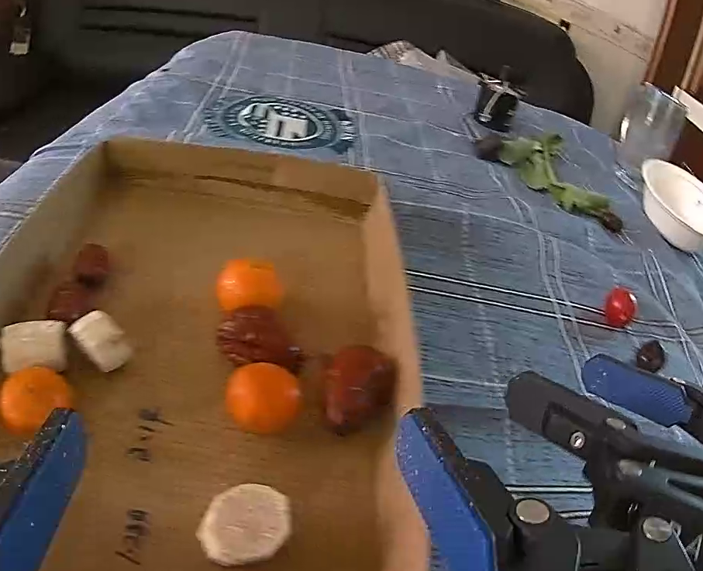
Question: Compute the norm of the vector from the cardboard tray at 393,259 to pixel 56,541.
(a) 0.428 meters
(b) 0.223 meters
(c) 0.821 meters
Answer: b

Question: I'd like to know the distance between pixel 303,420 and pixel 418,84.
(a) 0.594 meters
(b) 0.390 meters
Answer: a

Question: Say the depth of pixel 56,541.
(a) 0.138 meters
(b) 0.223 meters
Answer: a

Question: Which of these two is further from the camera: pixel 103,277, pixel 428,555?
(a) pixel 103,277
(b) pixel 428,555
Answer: a

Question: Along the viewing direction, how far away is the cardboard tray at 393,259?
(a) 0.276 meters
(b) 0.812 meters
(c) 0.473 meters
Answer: a

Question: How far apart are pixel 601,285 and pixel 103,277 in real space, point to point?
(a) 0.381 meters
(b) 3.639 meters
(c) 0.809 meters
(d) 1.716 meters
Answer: a

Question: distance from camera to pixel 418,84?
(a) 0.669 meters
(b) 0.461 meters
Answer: a

